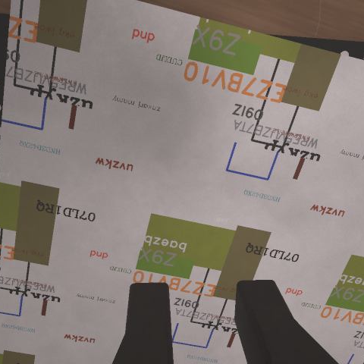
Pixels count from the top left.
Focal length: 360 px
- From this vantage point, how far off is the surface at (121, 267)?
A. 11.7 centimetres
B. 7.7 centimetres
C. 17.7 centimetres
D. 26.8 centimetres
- C
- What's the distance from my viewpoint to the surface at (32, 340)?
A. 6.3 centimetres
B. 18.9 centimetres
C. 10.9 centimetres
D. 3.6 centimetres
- B
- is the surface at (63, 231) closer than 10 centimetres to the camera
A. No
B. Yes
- A
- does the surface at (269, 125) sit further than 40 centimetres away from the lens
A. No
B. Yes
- A
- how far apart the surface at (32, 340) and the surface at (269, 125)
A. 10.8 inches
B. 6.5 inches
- B
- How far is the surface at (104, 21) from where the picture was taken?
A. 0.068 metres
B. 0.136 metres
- B
